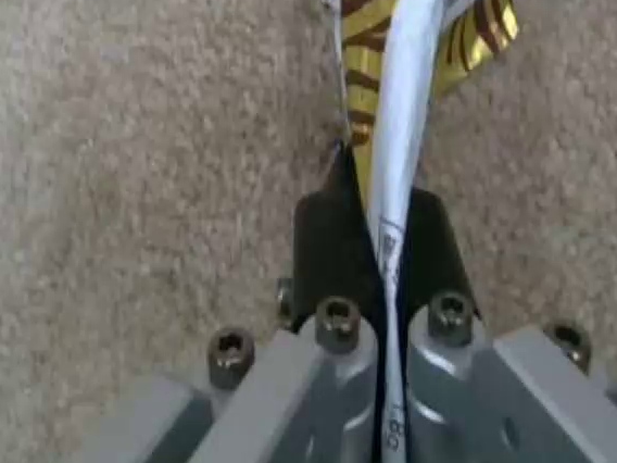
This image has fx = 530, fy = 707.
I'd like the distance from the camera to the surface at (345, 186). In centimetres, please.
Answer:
12.0 centimetres
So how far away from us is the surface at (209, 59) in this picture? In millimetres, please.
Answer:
134 millimetres
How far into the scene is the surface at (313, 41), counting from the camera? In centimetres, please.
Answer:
13.5 centimetres
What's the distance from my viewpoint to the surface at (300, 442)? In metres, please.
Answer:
0.079 metres
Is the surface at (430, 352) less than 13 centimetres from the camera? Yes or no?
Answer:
yes
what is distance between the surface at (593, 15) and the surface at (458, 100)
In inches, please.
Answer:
1.6 inches
